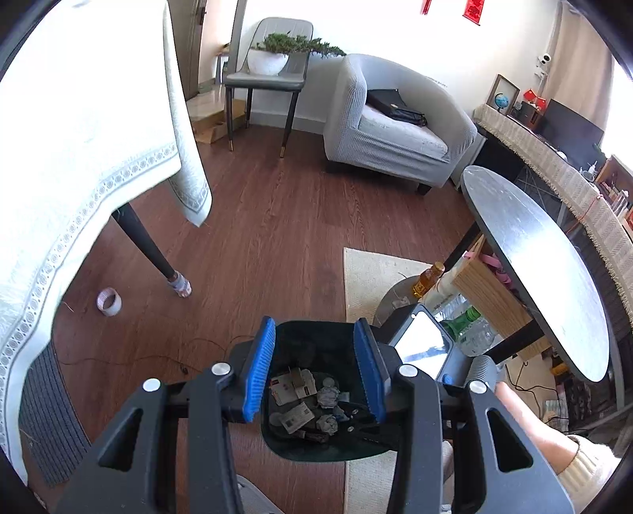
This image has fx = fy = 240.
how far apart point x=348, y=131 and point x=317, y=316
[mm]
804 mm
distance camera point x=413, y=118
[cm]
106.1 cm
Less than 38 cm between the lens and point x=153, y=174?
yep
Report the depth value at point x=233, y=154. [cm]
120.9 cm
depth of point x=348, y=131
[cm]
97.0 cm
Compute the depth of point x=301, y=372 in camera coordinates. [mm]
568 mm
